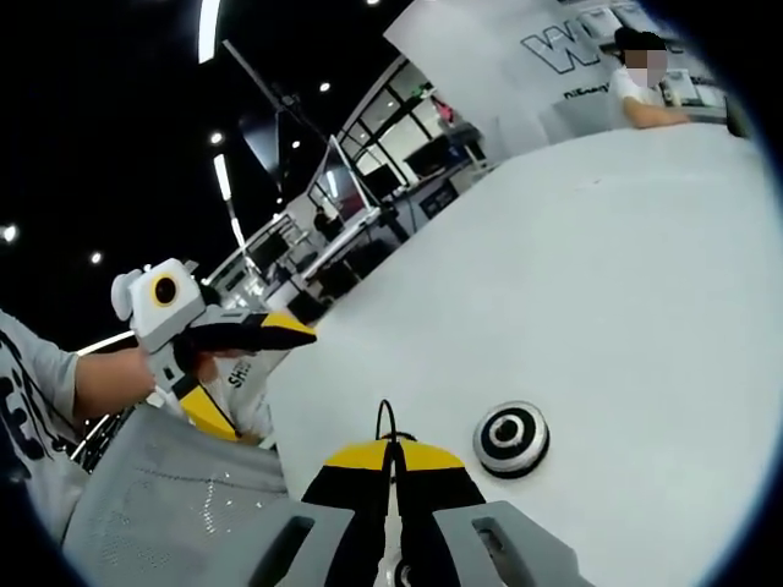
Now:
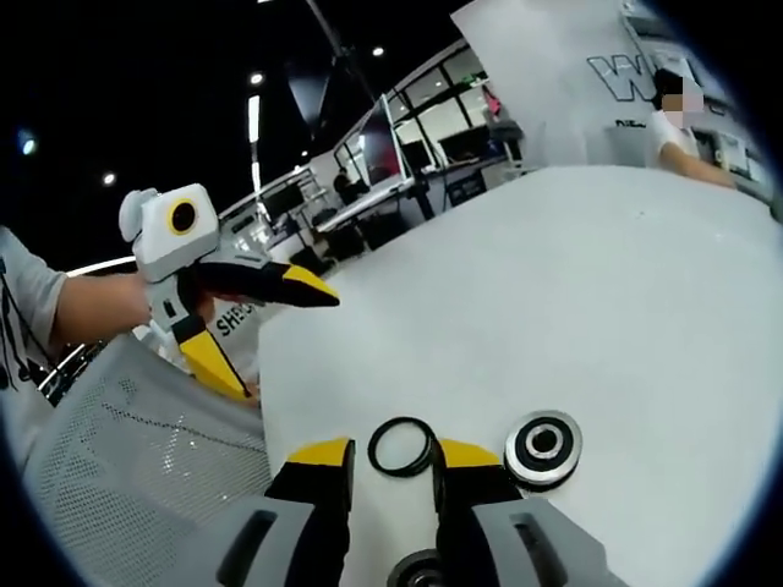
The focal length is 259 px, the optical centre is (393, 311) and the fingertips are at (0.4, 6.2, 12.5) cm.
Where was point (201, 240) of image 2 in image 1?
[187, 307]
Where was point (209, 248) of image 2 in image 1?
[197, 313]
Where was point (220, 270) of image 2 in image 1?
[209, 331]
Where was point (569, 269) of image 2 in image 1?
[530, 260]
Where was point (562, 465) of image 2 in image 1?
[526, 451]
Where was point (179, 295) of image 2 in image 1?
[175, 359]
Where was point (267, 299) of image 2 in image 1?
[255, 348]
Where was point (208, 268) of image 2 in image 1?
[199, 331]
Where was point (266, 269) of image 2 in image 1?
[247, 322]
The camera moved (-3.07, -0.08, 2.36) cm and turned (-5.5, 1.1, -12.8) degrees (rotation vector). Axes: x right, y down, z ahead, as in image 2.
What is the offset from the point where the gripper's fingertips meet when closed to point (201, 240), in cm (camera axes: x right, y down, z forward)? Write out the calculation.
Match in image 1: (187, 307)
Lens distortion: too large to triangulate
Depth by eye ≈ 16.2 cm
Right of the camera ≈ -15.6 cm
Down from the camera ≈ -5.8 cm
From the fingertips = (right, down, depth) - fingertips = (-15.6, -5.8, 16.2) - (0.4, 6.2, 12.5) = (-16.0, -12.0, 3.7) cm
Would the fingertips close on that exact spot? no
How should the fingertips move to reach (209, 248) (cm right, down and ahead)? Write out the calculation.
Match in image 1: (197, 313)
Lens distortion: too large to triangulate
Depth by eye ≈ 17.6 cm
Right of the camera ≈ -15.7 cm
Down from the camera ≈ -5.3 cm
From the fingertips = (right, down, depth) - fingertips = (-15.7, -5.3, 17.6) - (0.4, 6.2, 12.5) = (-16.1, -11.5, 5.1) cm
Would the fingertips close on that exact spot? no
